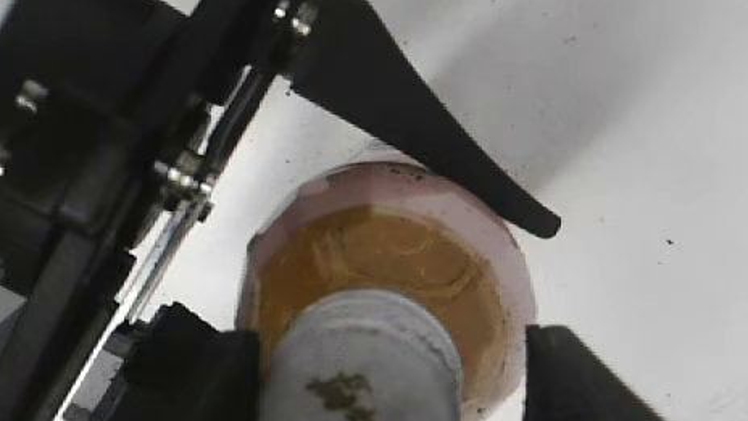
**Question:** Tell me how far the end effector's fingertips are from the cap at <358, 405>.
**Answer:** About 1.4 cm.

